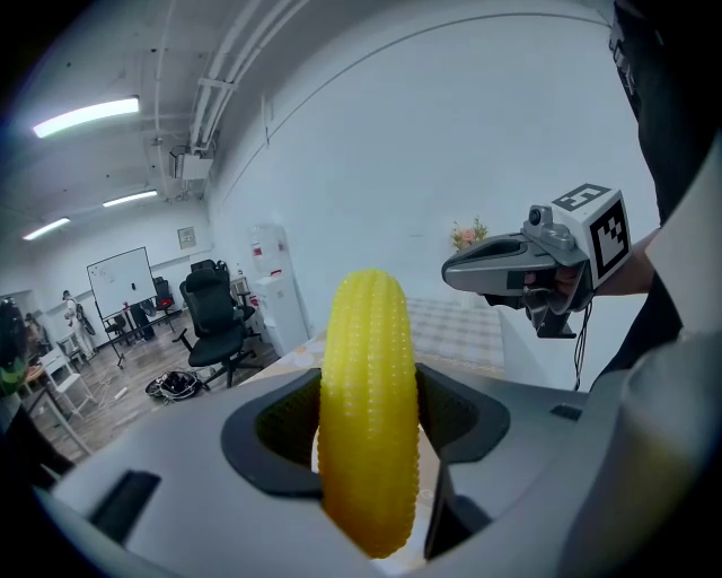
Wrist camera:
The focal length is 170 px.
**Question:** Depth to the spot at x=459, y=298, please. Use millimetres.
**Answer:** It's about 712 mm away.

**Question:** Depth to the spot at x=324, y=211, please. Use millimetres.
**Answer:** It's about 1067 mm away.

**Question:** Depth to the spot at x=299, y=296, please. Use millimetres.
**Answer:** It's about 1600 mm away.

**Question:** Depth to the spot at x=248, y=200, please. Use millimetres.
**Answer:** It's about 1738 mm away.

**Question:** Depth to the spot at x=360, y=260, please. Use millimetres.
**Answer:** It's about 1012 mm away.

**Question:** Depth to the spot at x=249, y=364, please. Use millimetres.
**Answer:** It's about 1559 mm away.

